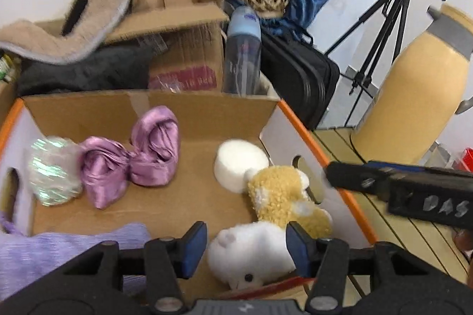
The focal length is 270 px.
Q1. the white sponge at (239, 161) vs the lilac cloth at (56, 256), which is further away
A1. The white sponge is further.

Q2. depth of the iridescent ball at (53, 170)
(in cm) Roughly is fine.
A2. Roughly 19 centimetres.

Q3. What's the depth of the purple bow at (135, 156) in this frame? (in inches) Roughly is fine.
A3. 10 inches from the camera.

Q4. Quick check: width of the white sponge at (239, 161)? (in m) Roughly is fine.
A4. roughly 0.06 metres

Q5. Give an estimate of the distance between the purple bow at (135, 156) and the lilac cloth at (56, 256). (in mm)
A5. About 131 millimetres apart.

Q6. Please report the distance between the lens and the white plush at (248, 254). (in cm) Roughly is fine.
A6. Depth: 19 centimetres.

